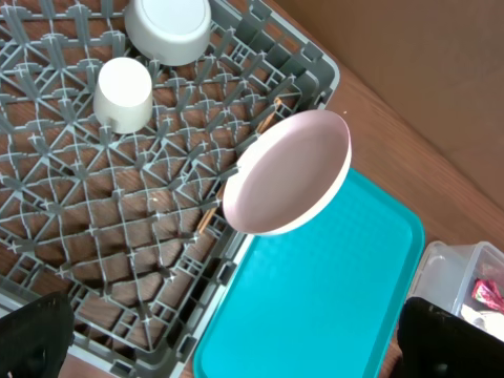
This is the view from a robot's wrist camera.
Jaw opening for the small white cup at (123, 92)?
0.064 m.
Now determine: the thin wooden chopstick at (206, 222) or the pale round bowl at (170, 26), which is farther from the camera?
The thin wooden chopstick.
